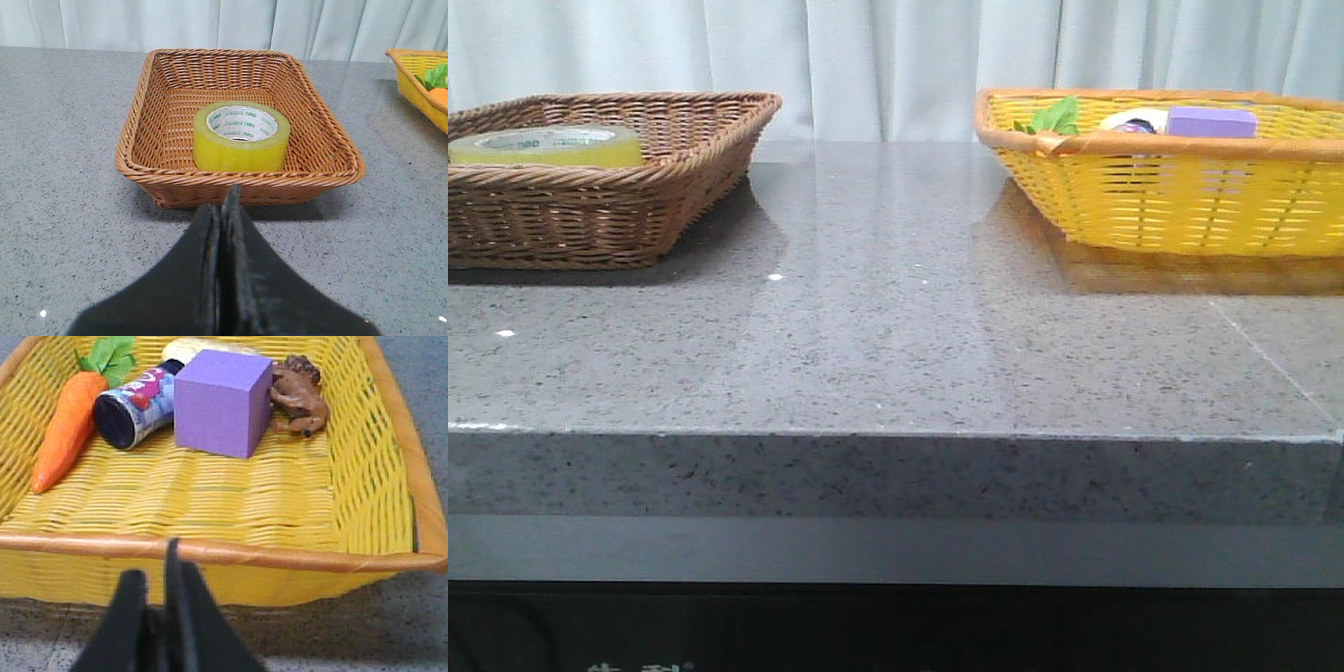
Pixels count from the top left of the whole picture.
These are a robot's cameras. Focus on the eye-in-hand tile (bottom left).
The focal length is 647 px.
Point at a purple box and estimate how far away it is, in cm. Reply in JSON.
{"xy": [222, 402], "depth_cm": 47.3}
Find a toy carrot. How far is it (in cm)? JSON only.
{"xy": [66, 427], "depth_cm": 49.2}
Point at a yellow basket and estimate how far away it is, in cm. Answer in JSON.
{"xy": [128, 551], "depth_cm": 29.4}
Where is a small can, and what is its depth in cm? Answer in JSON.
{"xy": [138, 402], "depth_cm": 49.5}
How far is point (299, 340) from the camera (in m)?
0.621
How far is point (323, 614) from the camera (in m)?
0.359
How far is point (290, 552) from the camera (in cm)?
28.9
